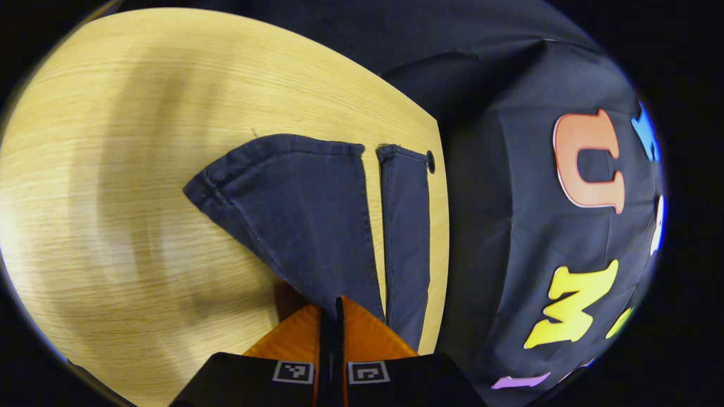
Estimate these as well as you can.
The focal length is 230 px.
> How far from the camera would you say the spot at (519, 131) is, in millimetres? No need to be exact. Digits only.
447
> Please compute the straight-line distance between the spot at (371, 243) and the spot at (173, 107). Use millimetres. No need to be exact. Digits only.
211
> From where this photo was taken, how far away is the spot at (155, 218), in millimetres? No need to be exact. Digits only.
77
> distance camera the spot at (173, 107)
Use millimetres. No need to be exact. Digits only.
82
